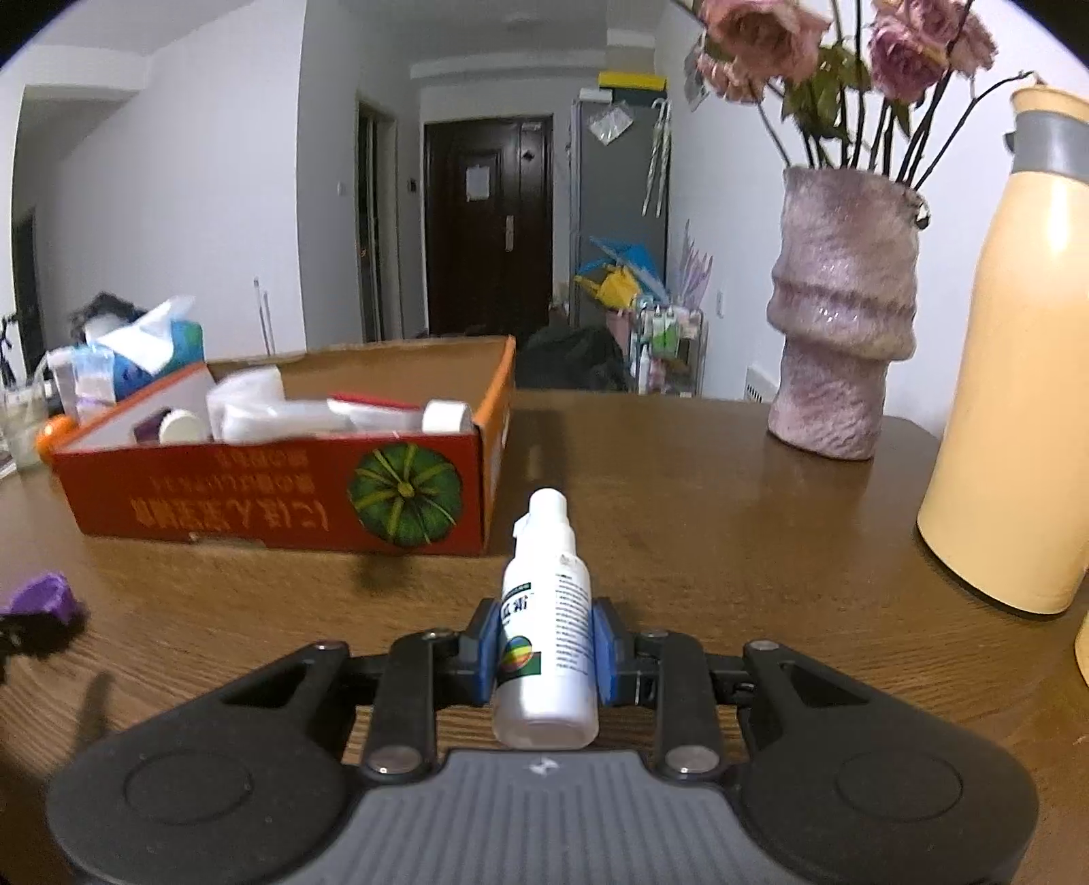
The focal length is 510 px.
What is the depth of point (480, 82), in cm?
335.2
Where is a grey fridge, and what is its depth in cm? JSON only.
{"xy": [606, 173], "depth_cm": 239.0}
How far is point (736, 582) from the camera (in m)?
0.24
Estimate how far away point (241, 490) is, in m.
0.24
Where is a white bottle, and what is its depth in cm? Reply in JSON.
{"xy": [546, 689], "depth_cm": 10.8}
